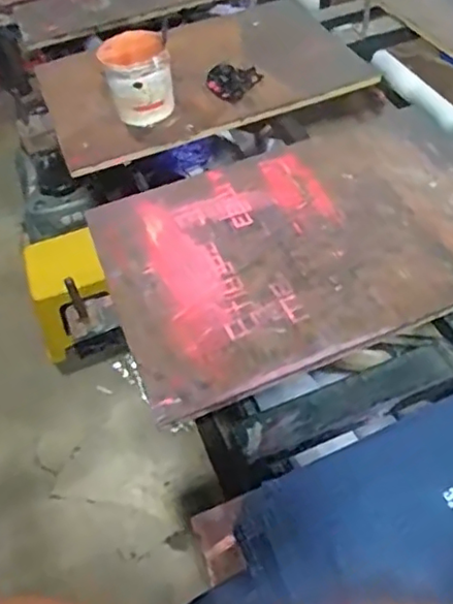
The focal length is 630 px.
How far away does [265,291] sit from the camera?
0.85 meters

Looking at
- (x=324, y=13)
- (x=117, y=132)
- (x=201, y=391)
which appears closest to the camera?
(x=201, y=391)

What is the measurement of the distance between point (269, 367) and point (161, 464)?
99.5cm

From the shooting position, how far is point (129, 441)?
5.700 ft

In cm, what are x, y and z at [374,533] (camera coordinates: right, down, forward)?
(13.5, 20.8, 61.0)

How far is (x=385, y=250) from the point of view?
2.877 ft

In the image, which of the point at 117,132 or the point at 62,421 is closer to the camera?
the point at 117,132

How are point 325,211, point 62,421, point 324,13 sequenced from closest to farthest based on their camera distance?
1. point 325,211
2. point 324,13
3. point 62,421

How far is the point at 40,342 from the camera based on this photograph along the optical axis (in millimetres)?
1971

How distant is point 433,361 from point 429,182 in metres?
0.28

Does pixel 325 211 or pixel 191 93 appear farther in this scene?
pixel 191 93

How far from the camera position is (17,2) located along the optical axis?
1.54 m

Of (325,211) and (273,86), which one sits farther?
(273,86)

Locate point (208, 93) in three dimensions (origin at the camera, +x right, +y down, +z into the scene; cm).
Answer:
(-3.5, -40.6, 118.7)

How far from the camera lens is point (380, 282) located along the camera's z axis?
84.1cm

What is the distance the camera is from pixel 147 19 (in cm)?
152.6

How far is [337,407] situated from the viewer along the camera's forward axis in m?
0.84

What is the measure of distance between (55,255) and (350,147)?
1.03 metres

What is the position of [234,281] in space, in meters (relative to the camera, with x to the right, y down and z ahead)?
(0.011, -0.029, 0.863)

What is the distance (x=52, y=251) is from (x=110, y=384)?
41.6 cm

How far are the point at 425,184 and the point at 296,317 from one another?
1.079 ft

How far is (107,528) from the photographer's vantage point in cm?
160.9

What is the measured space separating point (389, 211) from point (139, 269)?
377 millimetres
